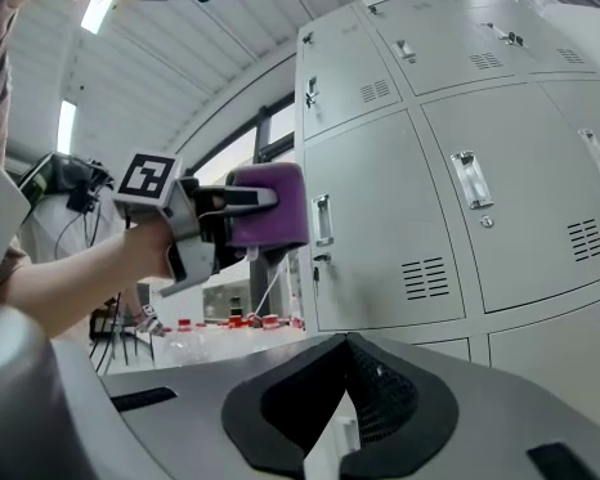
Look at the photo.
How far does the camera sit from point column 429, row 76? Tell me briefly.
The camera is 0.303m from point column 429, row 76.

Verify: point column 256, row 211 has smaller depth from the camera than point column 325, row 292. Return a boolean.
true

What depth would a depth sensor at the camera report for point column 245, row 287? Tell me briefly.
Roughly 1.650m.

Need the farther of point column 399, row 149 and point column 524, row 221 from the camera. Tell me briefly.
Looks like point column 399, row 149.

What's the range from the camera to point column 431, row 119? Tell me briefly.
About 0.290m.

